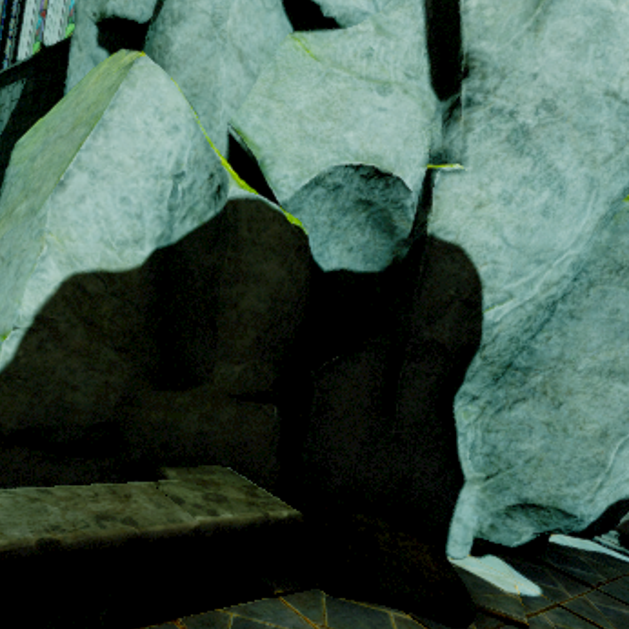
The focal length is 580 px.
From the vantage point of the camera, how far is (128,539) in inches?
125

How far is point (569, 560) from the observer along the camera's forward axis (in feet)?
22.8

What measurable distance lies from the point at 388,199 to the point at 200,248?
5.95 feet

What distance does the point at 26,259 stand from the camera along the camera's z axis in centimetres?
422

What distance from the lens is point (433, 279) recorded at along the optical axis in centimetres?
545

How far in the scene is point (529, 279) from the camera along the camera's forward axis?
224 inches

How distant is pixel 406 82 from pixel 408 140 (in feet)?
1.89

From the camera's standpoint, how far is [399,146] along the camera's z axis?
553 cm

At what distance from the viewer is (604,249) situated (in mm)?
5907

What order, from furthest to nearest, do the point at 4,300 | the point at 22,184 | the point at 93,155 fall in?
the point at 22,184 > the point at 93,155 > the point at 4,300

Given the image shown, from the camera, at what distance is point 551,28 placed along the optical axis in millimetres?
5395

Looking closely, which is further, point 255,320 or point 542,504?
point 542,504

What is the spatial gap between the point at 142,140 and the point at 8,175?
164 centimetres

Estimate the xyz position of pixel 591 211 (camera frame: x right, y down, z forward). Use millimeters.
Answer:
(2426, -892, 5736)

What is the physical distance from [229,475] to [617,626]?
3850mm

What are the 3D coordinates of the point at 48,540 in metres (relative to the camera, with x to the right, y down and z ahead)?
(-1.42, 1.21, 2.85)

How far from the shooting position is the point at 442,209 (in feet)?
17.8

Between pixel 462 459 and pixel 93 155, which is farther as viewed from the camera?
pixel 462 459

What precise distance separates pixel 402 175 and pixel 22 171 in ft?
11.4

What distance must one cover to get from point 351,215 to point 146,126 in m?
2.06

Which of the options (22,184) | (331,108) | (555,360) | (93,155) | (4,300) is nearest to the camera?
(4,300)

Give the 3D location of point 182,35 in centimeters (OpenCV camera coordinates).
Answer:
(-116, -235, 501)
